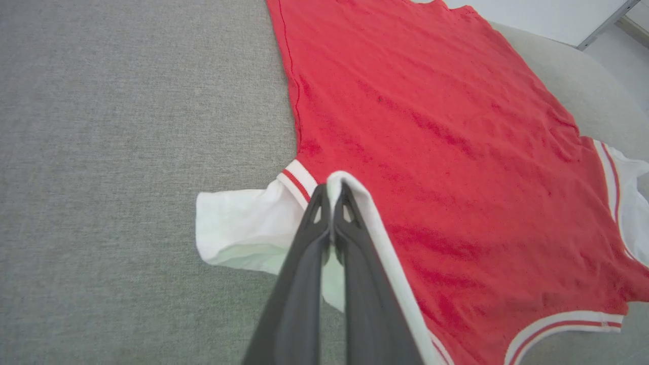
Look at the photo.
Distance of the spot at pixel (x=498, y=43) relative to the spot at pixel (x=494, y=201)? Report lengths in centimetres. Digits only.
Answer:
25.9
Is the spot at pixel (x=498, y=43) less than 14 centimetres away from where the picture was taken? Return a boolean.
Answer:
False
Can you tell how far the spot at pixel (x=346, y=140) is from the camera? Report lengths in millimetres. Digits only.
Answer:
187
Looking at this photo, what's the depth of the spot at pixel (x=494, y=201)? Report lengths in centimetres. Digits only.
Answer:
19.6
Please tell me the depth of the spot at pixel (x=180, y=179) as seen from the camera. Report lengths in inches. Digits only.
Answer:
5.9
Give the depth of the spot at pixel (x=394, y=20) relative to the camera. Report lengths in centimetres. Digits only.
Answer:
29.0
